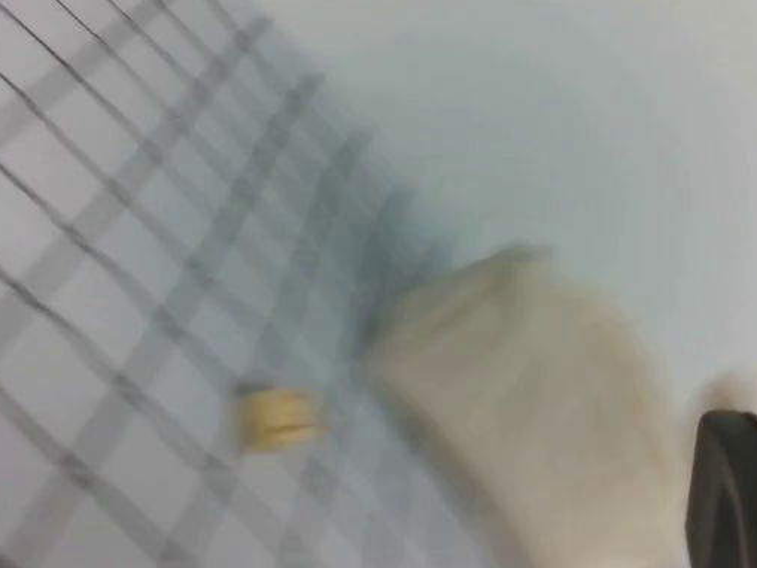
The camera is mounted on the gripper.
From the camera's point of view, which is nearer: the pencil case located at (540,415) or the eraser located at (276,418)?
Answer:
eraser
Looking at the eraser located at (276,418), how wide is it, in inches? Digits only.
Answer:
1
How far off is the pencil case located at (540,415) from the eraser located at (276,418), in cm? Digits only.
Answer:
16
